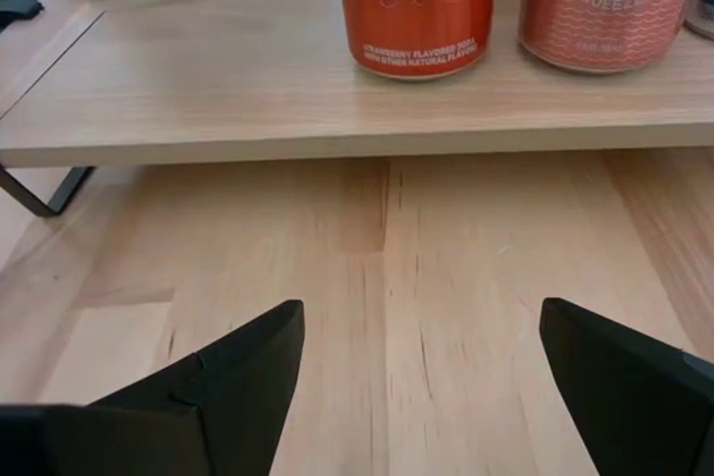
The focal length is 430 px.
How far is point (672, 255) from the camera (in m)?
0.175
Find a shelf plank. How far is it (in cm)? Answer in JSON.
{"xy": [221, 79], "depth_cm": 21.0}
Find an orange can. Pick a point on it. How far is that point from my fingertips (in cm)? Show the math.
Where the fingertips would meet: at (427, 313), depth ≈ 10.9 cm
Orange can: at (418, 39), depth ≈ 17.2 cm
Ahead = object depth − fingertip depth = 17.2 − 10.9 = 6.3 cm
Right of the fingertips ≈ 0.2 cm
Down from the fingertips ≈ -9.9 cm
Total distance = √(ahead² + right² + down²) = √(6.3² + 0.2² + (-9.9)²) = 11.7 cm
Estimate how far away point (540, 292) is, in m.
0.169
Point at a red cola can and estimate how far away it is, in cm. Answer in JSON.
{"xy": [589, 35], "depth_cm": 16.8}
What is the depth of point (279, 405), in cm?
8.8
